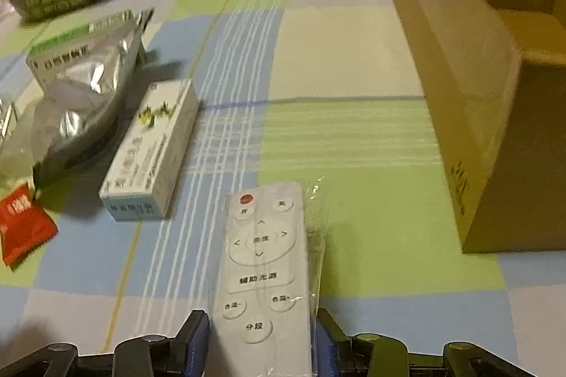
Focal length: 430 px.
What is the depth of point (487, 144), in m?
0.176
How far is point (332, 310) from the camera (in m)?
0.220
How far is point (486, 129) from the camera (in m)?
0.174
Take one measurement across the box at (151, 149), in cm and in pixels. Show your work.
Real size ≈ 4.6 cm
Opposite edges: (122, 140), (182, 159)
Size in pixels = √((182 − 122)² + (159 − 140)²) = 63 px
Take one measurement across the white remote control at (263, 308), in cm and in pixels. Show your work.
Real size ≈ 3.4 cm
Opposite edges: (212, 310), (308, 308)
Size in pixels = √((308 − 212)² + (310 − 308)²) = 96 px
